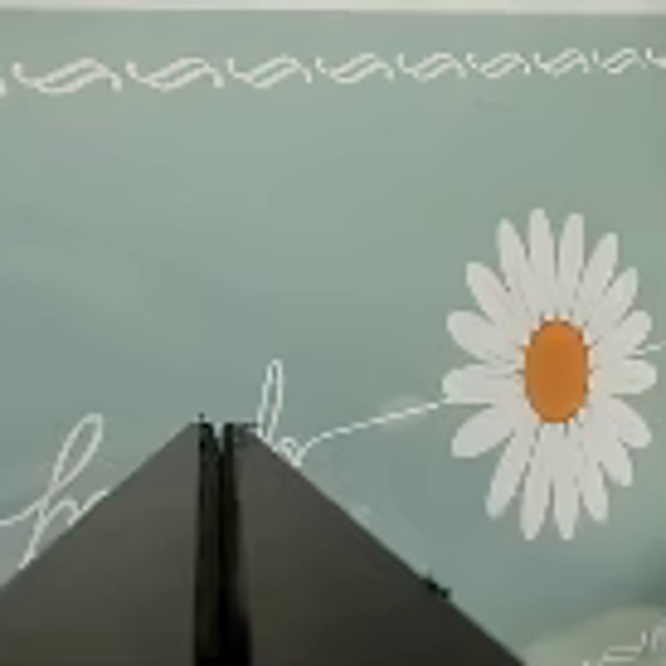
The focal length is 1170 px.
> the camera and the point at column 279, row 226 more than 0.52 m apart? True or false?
False
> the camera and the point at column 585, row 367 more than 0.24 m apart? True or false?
True
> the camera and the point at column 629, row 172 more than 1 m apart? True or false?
False
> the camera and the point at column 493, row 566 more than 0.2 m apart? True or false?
True
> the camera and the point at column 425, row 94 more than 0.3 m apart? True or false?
True
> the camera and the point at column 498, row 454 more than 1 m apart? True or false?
False
